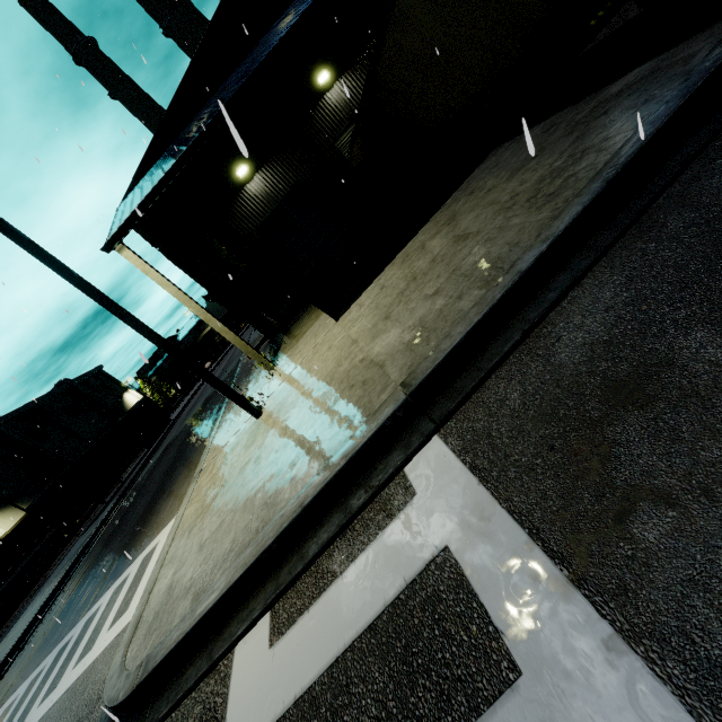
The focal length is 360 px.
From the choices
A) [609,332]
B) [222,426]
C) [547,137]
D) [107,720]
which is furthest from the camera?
[222,426]

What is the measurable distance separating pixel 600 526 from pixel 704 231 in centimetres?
231

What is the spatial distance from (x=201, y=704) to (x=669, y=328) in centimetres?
491

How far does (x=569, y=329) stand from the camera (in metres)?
2.98

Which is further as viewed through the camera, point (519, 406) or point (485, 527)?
point (519, 406)

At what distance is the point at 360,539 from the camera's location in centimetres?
319

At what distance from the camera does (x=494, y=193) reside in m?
6.12

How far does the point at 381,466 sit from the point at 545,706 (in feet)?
7.03

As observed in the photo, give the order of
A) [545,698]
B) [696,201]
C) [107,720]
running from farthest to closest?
[107,720], [696,201], [545,698]

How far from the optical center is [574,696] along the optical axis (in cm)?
151

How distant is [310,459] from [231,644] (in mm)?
1913

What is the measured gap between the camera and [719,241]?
97.0 inches

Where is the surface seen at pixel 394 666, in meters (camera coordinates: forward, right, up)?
(2.18, 0.20, -1.84)

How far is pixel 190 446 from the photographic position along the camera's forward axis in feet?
51.6

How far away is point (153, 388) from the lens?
73562 mm

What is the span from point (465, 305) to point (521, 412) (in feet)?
5.53

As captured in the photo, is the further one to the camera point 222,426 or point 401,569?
point 222,426

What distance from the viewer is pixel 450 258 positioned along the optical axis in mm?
5562

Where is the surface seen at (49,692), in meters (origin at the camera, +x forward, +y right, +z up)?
(7.12, -6.15, -6.53)

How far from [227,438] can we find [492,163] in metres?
8.92

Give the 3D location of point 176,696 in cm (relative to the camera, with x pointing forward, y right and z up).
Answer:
(357, -182, -332)

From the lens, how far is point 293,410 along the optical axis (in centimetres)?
646

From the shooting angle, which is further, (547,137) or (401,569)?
(547,137)
